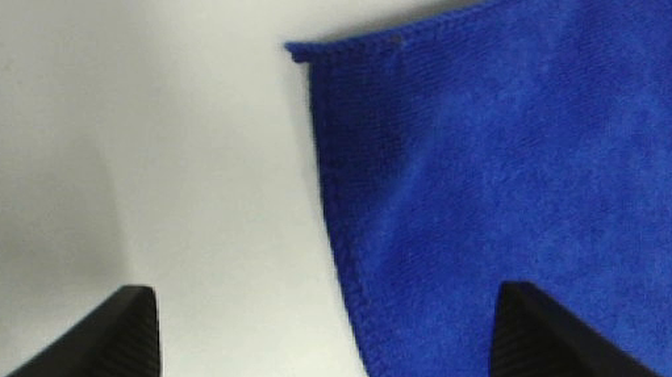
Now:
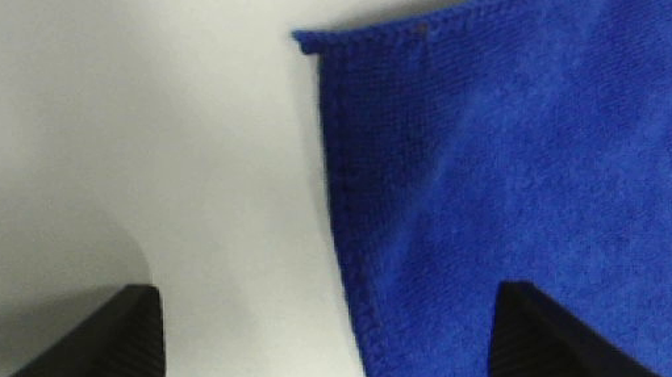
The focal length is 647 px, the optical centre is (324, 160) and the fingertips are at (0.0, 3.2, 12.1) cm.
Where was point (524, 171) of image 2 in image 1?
[500, 166]
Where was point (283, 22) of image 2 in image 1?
[276, 35]
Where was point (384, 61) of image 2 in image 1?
[364, 67]
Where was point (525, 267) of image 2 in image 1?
[504, 253]
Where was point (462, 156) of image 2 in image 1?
[440, 152]
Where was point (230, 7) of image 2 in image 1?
[231, 23]
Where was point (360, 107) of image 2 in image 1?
[345, 107]
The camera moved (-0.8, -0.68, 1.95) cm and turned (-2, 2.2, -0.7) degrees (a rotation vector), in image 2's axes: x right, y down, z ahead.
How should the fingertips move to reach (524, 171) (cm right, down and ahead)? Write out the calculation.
In image 1: (500, 166)
Lens distortion: small
With the camera's turn undone = (500, 166) rotated by (2, -2.2, 0.7) degrees = (474, 145)
Parallax in x = 474 - 524 = -50 px
Pixels from centre = 474 - 324 = 150 px
Depth = (focal length * move right - pixels from centre * move ahead) / parallax = (647 * (-0.8) - 150 * 1.95) / (-50) = (-517.6 - 292.5) / (-50) = -810.1 / (-50) = 16.2 cm
Right of the camera = (x - centre x) * depth / focal length = (524 - 324) * 16.2 / 647 = 5.0 cm
Down from the camera = (y - centre y) * depth / focal length = (171 - 160) * 16.2 / 647 = 0.3 cm
Offset = (right, down, depth) - fingertips = (5.0, 0.3, 16.2) - (0.0, 3.2, 12.1) = (5.0, -2.9, 4.1) cm
Would closing now pinch that exact spot? no
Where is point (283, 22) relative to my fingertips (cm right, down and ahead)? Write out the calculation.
In image 1: (276, 35)
Lens distortion: small
With the camera's turn undone = (276, 35) rotated by (2, -2.2, 0.7) degrees = (252, 10)
Parallax in x = 252 - 283 = -31 px
Pixels from centre = 252 - 324 = -72 px
Depth = (focal length * move right - pixels from centre * move ahead) / parallax = (647 * (-0.8) - (-72) * 1.95) / (-31) = (-517.6 - (-140.4)) / (-31) = -377.2 / (-31) = 12.2 cm
Right of the camera = (x - centre x) * depth / focal length = (283 - 324) * 12.2 / 647 = -0.8 cm
Down from the camera = (y - centre y) * depth / focal length = (22 - 160) * 12.2 / 647 = -2.6 cm
Offset = (right, down, depth) - fingertips = (-0.8, -2.6, 12.2) - (0.0, 3.2, 12.1) = (-0.8, -5.8, 0.1) cm
Would closing now pinch that exact spot? no
